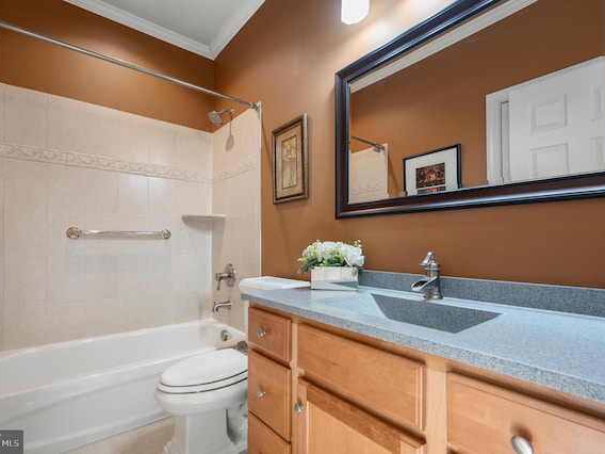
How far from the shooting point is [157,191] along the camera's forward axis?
239cm

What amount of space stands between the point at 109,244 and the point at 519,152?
2.45 m

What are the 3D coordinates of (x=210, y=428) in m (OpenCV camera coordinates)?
(-0.47, 1.02, 1.50)

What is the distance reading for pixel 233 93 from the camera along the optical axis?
244 centimetres

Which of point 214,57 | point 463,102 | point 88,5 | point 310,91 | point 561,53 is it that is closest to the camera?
point 561,53

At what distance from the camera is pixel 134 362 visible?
2.16 meters

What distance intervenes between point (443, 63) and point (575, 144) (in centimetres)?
54

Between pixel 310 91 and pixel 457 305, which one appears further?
pixel 310 91

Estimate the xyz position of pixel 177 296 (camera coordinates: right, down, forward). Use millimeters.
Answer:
(-1050, 583, 2471)

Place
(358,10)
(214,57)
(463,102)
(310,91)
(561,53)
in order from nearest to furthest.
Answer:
(561,53), (463,102), (358,10), (310,91), (214,57)

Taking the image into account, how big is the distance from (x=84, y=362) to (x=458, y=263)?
2.36m

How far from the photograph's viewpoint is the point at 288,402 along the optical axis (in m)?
0.96

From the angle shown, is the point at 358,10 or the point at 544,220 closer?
the point at 544,220

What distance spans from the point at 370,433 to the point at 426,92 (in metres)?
1.19

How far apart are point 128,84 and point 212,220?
1.23 metres

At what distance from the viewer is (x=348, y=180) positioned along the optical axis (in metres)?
1.47

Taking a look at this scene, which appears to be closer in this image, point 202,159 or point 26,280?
point 26,280

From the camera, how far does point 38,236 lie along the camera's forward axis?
1904mm

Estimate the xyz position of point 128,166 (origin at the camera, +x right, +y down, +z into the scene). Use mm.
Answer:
(-1346, -465, 2263)

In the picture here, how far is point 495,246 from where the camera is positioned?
1.00 m

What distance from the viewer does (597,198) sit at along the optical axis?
828 mm

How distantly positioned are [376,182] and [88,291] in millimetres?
2088

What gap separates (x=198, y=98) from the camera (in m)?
2.65
